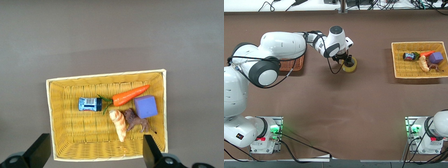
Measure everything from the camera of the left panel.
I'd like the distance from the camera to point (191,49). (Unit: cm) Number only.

56.0

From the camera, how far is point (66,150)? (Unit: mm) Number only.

539

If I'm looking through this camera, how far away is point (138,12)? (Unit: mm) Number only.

546

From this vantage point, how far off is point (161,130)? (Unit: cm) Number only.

52.4

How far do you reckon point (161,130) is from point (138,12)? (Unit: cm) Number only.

40.7

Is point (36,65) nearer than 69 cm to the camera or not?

Yep

